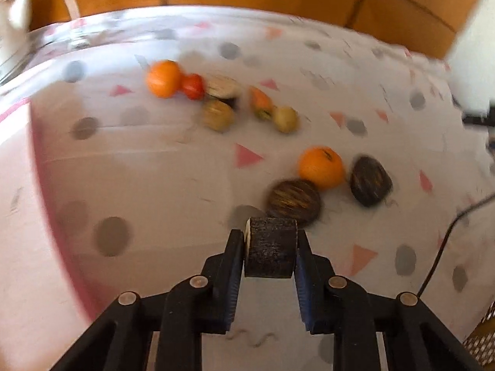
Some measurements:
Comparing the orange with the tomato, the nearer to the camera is the orange.
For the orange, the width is 4 cm.
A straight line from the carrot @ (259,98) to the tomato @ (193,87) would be 7 cm long.
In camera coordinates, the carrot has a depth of 25 cm.
